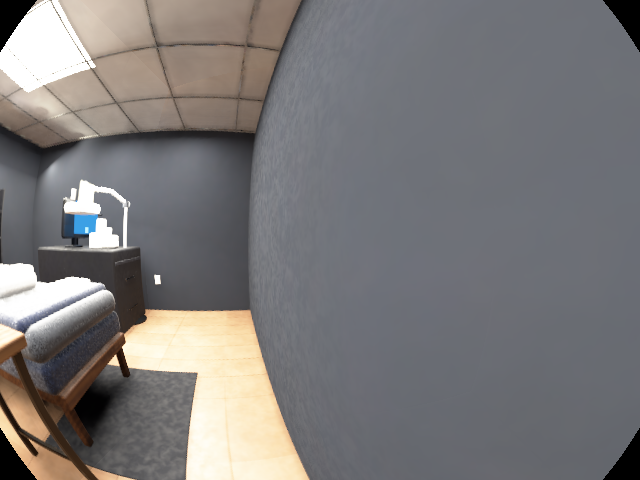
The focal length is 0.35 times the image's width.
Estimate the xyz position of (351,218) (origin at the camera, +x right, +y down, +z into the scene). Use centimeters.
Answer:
(5.3, -3.6, 37.4)

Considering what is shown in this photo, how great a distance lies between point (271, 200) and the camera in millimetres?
1175

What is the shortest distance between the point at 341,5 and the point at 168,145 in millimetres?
3297

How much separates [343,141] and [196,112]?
286.9 cm

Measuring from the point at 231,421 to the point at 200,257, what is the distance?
237.7 cm

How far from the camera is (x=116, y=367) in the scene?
1083mm

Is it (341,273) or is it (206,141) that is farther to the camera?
(206,141)

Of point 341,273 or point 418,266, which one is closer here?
point 418,266

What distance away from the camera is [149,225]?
8.359ft

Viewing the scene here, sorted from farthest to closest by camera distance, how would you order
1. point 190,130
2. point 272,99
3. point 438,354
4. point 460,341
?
point 190,130 > point 272,99 > point 438,354 > point 460,341

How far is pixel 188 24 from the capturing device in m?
0.893

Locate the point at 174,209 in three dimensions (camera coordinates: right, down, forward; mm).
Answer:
(-2065, -433, 2691)

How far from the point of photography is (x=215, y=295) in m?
2.936

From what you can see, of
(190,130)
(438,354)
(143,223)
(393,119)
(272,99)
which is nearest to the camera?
(438,354)

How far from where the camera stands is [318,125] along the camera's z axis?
1.724 feet

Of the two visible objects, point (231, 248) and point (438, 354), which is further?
point (231, 248)

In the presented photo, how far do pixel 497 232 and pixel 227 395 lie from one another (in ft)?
5.646

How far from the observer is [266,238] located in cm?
132.4

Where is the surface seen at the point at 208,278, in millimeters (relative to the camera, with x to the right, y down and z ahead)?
(-1597, 551, 2899)

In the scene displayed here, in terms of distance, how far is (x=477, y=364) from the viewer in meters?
0.145

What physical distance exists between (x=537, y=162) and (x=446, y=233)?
0.112 m

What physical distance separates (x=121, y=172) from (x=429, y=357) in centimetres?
392.7

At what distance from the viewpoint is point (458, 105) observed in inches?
6.45
